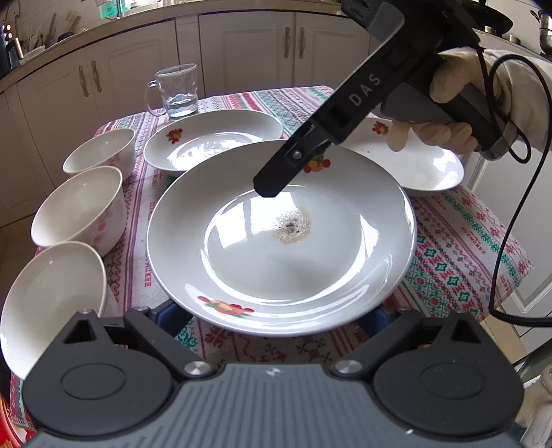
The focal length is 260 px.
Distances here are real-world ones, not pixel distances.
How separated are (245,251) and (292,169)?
0.06 metres

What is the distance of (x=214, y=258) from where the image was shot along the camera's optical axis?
0.535ft

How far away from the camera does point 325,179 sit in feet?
0.65

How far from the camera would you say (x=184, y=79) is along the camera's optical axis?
370 millimetres

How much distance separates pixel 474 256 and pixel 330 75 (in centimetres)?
108.6

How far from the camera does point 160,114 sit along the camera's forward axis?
1.486 ft

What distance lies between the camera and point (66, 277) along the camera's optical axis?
0.15 meters

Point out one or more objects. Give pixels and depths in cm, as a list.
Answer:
- table (459,241): 21.2 cm
- cupboards (242,45): 80.6 cm
- mug (178,91): 38.3 cm

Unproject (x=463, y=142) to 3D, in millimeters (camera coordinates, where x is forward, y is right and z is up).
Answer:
(143, 140, 66)

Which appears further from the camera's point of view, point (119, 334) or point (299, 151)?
point (299, 151)

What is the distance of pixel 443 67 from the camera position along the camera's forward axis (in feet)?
0.37

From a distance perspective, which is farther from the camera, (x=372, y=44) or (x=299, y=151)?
(x=372, y=44)

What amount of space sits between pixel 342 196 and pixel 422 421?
166 millimetres

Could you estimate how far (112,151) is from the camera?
0.971 ft

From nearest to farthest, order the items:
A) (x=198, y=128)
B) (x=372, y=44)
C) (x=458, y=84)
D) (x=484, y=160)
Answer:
(x=458, y=84) → (x=198, y=128) → (x=484, y=160) → (x=372, y=44)

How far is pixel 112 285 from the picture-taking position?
0.603 ft

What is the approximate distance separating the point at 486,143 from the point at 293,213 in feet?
0.55

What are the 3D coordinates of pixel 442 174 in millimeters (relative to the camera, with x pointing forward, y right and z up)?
(273, 217, 73)
